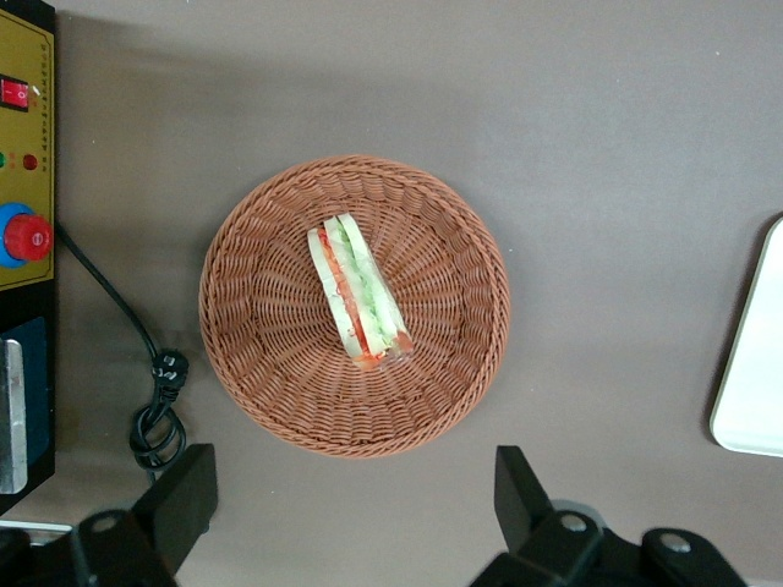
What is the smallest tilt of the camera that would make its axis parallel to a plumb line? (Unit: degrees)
About 12°

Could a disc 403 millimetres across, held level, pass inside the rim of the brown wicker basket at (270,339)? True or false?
False

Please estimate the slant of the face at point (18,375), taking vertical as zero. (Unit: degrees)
About 11°

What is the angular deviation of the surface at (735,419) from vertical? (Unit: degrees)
About 88°

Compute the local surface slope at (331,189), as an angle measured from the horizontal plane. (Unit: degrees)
About 61°

